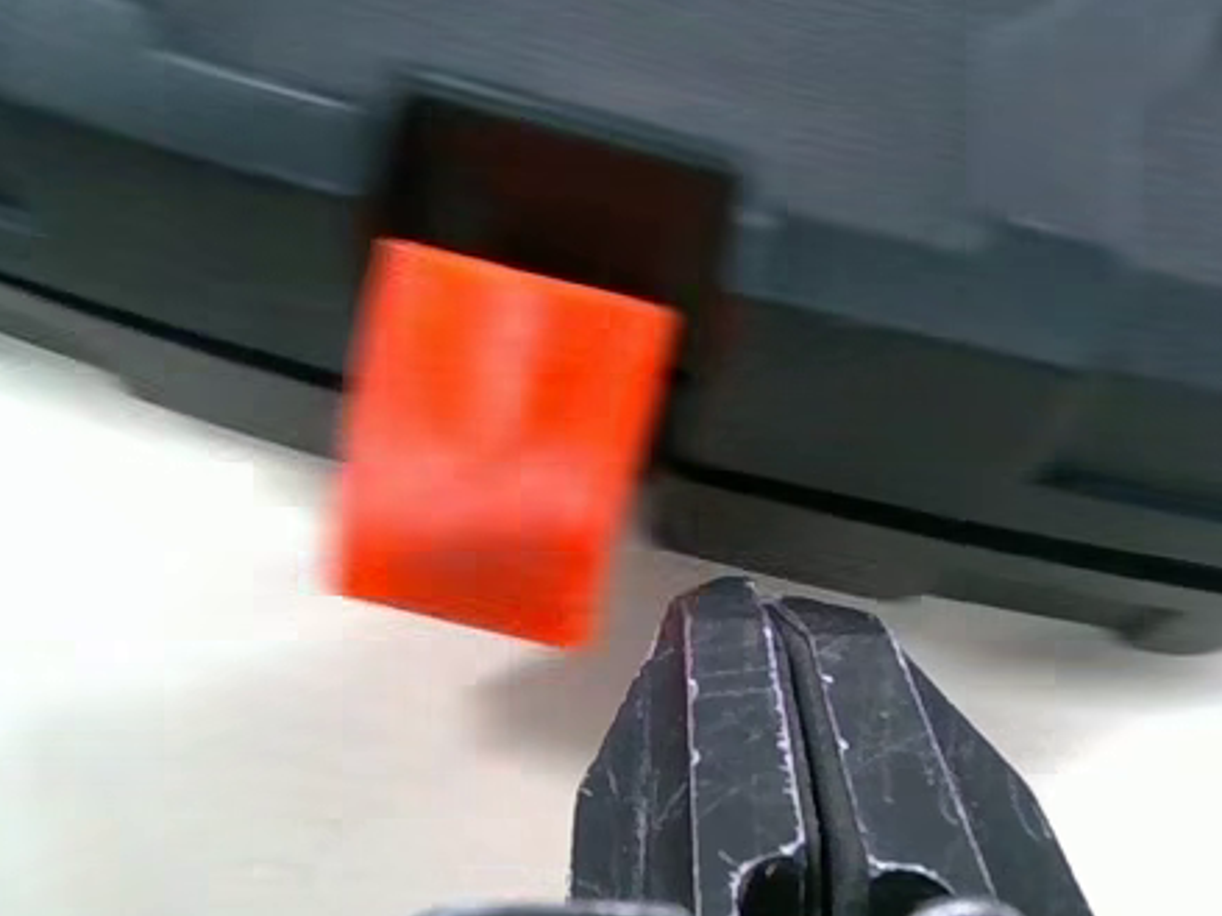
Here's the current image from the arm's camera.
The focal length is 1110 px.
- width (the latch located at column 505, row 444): 26 mm
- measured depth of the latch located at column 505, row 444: 96 mm
